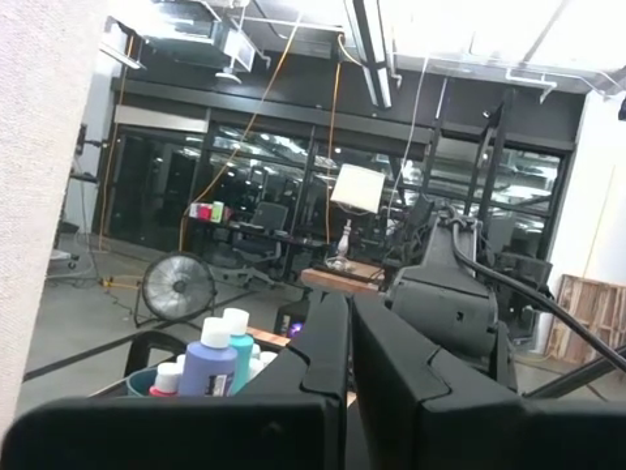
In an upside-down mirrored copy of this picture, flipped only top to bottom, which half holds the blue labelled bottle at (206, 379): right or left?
left

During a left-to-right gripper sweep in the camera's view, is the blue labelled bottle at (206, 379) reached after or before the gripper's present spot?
before

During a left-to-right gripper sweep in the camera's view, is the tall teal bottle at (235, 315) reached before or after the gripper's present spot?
before

